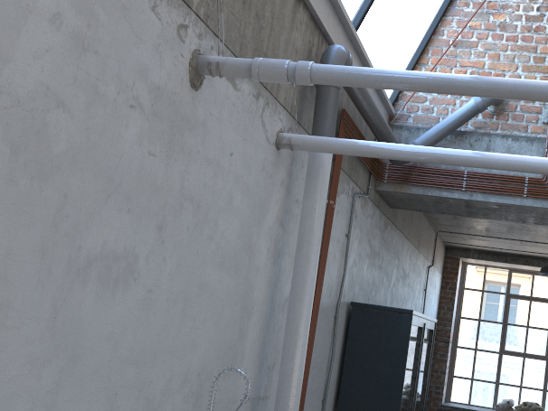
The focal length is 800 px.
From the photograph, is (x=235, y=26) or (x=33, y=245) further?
(x=235, y=26)

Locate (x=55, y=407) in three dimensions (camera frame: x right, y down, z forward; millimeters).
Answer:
(-732, 684, 2774)

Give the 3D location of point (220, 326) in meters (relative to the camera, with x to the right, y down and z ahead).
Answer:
(-0.27, 0.63, 4.17)

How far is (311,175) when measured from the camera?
16.0 feet

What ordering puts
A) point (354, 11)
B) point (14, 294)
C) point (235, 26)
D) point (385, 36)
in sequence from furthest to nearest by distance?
point (385, 36) > point (354, 11) > point (235, 26) > point (14, 294)

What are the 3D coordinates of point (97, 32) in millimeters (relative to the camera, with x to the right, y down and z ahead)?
(-589, -582, 2770)

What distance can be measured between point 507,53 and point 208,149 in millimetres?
4898

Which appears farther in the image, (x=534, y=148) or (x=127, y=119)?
(x=534, y=148)

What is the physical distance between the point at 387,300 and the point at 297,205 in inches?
171

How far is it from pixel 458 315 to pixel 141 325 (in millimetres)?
13617

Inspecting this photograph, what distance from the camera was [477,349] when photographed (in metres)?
15.9

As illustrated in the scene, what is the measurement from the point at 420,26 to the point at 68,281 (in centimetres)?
570

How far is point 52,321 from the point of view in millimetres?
2702

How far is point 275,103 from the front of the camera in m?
4.63

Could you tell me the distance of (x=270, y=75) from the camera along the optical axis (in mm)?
3411

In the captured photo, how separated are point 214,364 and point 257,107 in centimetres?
138

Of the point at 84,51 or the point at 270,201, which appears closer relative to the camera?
the point at 84,51

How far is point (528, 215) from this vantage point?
785 cm

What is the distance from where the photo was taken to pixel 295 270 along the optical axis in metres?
4.82

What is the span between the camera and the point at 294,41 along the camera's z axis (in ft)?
15.9

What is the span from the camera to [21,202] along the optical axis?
2.47m

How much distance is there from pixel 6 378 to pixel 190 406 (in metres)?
1.53

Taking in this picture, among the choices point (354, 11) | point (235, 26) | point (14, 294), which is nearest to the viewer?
point (14, 294)
